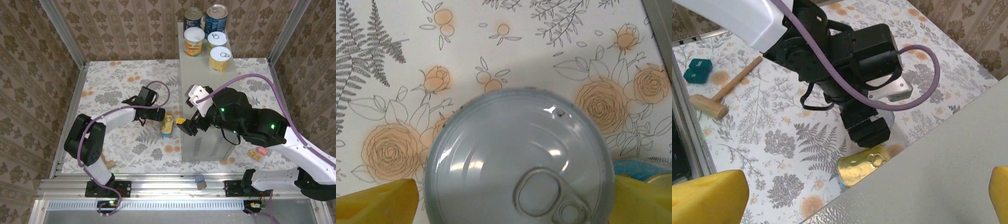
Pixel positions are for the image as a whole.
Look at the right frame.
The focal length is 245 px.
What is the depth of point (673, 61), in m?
0.566
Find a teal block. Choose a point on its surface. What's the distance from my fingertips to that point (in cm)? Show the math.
Where the fingertips would meet: at (868, 180), depth ≈ 9.3 cm
Teal block: at (696, 69), depth ≈ 53.4 cm
Forward = object depth − fingertip depth = 53.4 − 9.3 = 44.1 cm
Right of the fingertips ≈ -37.5 cm
Down from the fingertips ≈ -7.3 cm
Straight-line distance = √(forward² + right² + down²) = √(44.1² + (-37.5)² + (-7.3)²) = 58.3 cm
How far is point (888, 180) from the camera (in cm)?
13.0
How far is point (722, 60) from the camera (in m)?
0.588
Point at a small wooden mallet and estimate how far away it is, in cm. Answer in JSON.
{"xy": [723, 93], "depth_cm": 52.4}
